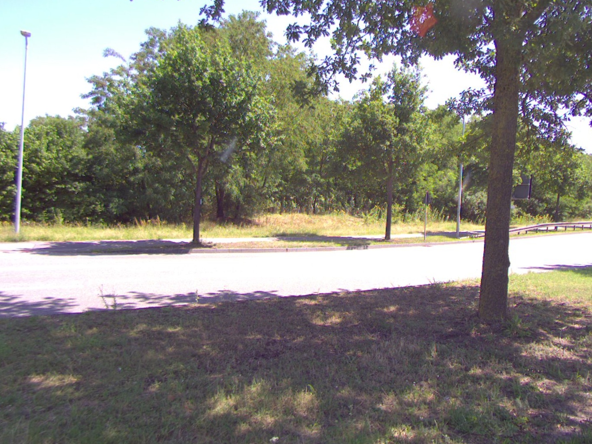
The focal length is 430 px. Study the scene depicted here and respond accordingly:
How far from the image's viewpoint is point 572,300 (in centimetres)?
706

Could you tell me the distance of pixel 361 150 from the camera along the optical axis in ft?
82.4

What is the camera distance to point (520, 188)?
1282 inches

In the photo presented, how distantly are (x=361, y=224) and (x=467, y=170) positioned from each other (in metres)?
7.91

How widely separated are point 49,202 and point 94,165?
317cm

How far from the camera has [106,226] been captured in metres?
21.0

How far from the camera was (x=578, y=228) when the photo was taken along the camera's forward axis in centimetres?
3790

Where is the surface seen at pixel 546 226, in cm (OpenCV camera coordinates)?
(2205, 41, 3739)

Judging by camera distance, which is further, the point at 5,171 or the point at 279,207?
the point at 279,207

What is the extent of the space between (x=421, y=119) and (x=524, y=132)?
6.54 ft

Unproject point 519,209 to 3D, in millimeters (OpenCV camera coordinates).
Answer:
(24182, -1296, 45911)

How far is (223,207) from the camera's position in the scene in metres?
29.7

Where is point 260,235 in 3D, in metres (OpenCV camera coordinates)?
(-1.87, 0.66, 22.83)

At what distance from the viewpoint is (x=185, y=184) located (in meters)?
27.2

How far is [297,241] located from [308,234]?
499cm

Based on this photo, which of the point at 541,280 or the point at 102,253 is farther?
the point at 102,253

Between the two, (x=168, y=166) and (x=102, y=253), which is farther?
(x=168, y=166)

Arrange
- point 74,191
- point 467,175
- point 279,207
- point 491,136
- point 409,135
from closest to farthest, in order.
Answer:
1. point 491,136
2. point 409,135
3. point 74,191
4. point 467,175
5. point 279,207

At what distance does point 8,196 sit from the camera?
2259 cm

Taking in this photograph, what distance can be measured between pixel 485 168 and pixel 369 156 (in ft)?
60.1

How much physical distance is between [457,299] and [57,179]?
937 inches

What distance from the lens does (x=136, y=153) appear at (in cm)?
2491

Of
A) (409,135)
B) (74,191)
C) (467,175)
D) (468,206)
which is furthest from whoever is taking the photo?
(468,206)
